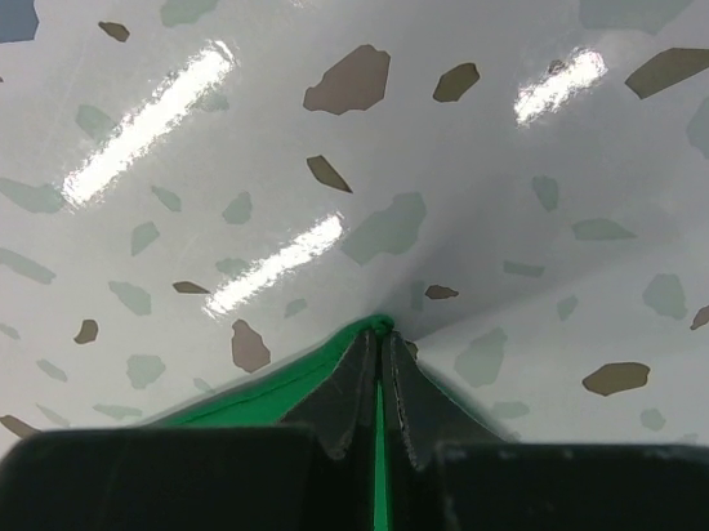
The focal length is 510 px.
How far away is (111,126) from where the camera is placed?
0.12m

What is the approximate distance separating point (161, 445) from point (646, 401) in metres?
0.16

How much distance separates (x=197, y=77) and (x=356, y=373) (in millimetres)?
73

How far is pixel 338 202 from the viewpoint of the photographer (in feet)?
0.42

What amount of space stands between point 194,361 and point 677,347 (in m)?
0.15

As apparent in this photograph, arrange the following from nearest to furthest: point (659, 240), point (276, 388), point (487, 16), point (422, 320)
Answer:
point (487, 16)
point (659, 240)
point (422, 320)
point (276, 388)

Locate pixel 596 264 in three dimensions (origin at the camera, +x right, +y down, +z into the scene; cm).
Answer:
(6.2, 0.0, 12.6)

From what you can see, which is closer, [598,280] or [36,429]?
[598,280]

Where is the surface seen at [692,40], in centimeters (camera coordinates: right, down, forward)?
(6.6, -4.4, 9.5)

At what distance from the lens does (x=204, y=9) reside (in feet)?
0.35

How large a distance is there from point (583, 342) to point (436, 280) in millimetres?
47

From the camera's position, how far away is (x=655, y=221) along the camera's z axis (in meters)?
0.12

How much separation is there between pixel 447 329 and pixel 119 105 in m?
0.10

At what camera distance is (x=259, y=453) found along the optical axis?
3.3 centimetres

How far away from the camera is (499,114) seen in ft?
0.36

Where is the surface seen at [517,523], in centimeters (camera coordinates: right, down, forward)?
(1.0, 1.5, 2.9)

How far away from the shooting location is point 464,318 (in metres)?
0.14

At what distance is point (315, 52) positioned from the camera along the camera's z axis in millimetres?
108

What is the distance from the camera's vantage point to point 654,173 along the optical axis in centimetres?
11.1

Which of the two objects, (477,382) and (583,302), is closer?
(583,302)

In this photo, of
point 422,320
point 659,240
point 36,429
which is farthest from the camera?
point 36,429

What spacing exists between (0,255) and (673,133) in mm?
180

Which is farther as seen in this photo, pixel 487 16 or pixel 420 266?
pixel 420 266
